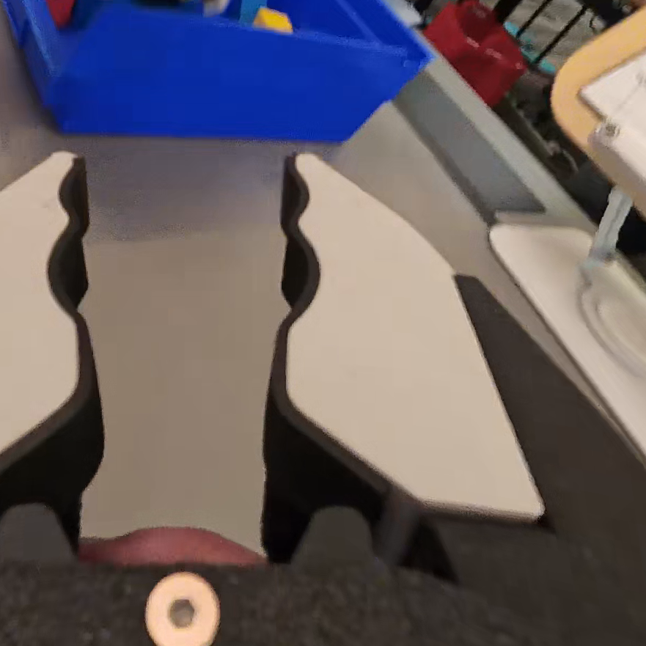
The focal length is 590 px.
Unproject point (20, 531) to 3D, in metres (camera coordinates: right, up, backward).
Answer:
(-0.030, -0.020, -0.058)

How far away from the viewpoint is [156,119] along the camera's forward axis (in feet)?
1.211

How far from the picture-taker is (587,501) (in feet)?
0.245

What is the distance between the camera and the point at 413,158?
0.569 meters

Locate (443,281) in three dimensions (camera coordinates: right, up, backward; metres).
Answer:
(0.017, 0.008, -0.098)

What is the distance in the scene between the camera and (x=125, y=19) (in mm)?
277

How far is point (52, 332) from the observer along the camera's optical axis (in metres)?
0.076

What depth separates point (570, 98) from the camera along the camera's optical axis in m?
0.468

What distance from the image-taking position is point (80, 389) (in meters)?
0.071

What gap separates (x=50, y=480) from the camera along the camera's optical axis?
0.227ft

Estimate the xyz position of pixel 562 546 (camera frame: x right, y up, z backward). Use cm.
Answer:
(2.1, -2.0, -7.1)

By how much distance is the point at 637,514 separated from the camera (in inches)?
2.96
